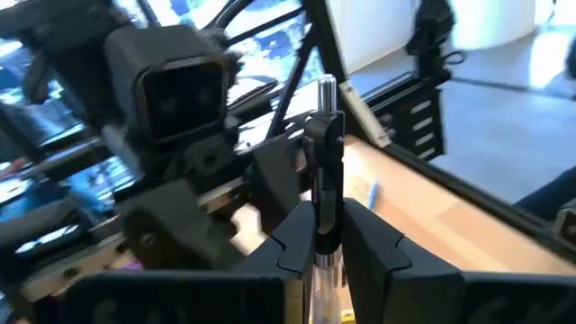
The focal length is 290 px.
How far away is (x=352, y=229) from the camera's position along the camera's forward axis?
86mm

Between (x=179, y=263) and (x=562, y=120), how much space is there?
2067 millimetres

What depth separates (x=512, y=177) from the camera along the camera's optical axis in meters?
1.338

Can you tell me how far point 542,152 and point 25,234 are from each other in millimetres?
1851

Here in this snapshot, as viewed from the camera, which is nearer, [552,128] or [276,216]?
[276,216]

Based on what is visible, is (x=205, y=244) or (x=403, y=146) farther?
(x=403, y=146)

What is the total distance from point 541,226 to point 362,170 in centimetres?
25.7

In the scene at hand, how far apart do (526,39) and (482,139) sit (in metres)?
1.526

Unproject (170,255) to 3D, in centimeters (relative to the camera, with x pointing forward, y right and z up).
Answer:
(12.5, -5.2, -3.9)

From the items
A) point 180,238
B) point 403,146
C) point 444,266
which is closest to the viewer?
point 444,266

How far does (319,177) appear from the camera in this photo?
95mm

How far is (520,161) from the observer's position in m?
1.400

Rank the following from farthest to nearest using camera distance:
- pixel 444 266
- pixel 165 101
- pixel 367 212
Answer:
1. pixel 165 101
2. pixel 367 212
3. pixel 444 266

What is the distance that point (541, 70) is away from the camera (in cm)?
195.1

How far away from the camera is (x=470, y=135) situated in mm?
1690

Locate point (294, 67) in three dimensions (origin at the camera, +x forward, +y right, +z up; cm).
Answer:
(56.0, 0.8, 18.9)

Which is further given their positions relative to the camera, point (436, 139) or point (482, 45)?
point (482, 45)

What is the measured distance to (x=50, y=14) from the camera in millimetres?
148

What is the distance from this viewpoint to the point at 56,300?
0.122 meters

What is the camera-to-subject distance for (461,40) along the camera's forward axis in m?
2.526

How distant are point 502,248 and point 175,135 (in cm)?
34.9

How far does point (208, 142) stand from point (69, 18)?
3.80 inches

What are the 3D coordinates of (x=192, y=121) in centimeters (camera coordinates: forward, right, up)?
(15.7, -5.3, 2.3)
